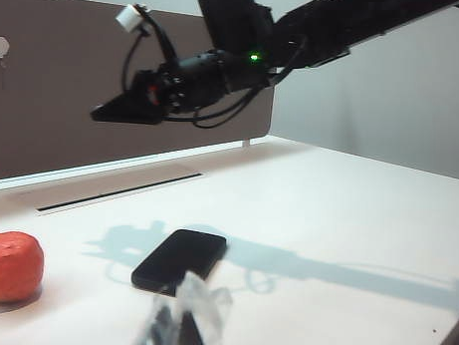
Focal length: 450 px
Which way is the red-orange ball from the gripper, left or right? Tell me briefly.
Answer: Left for the red-orange ball.
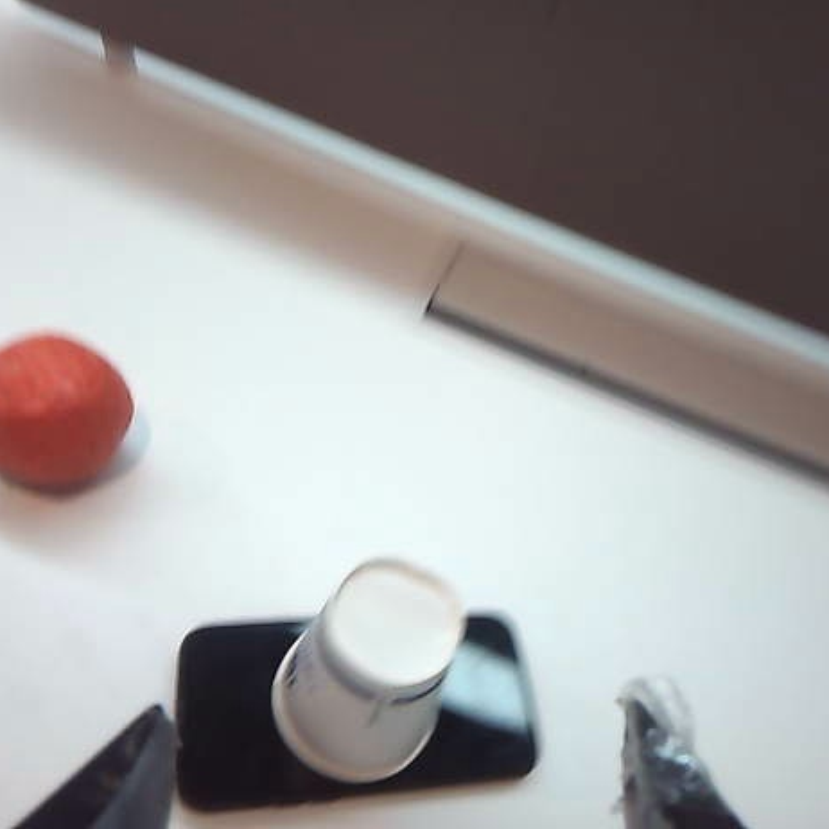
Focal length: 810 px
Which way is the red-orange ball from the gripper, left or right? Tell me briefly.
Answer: Left for the red-orange ball.
